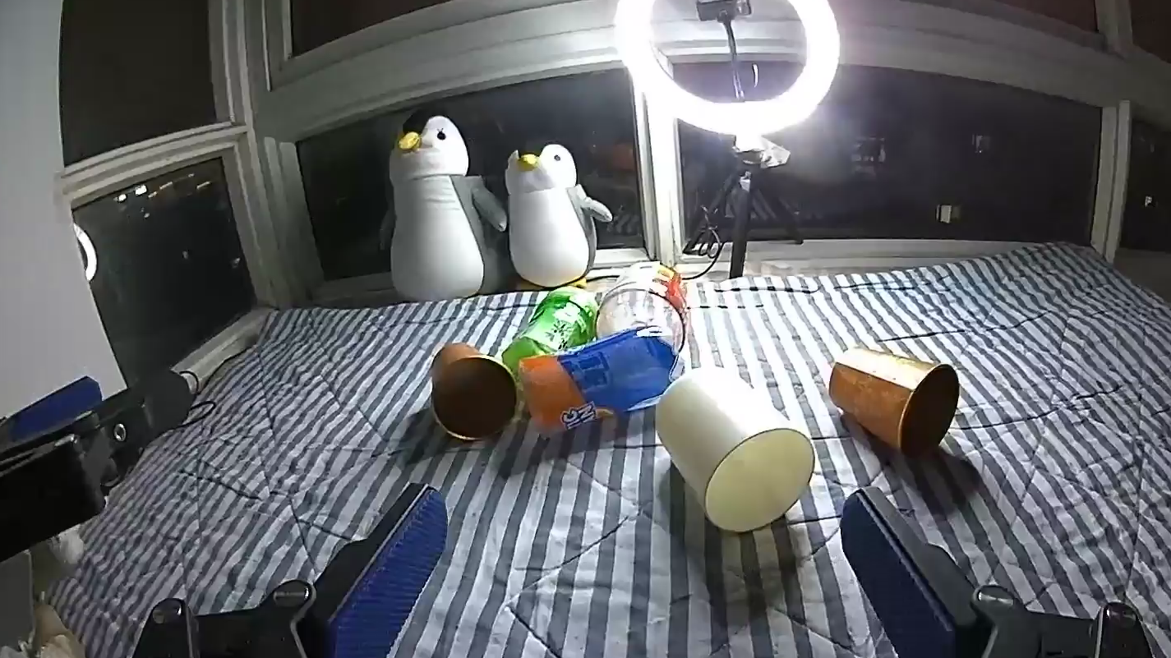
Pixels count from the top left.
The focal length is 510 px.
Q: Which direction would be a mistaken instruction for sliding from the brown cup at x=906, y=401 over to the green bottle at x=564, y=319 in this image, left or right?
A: right
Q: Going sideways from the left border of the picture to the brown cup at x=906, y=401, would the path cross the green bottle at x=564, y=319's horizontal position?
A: yes
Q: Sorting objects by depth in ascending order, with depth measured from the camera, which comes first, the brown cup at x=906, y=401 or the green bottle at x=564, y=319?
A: the brown cup
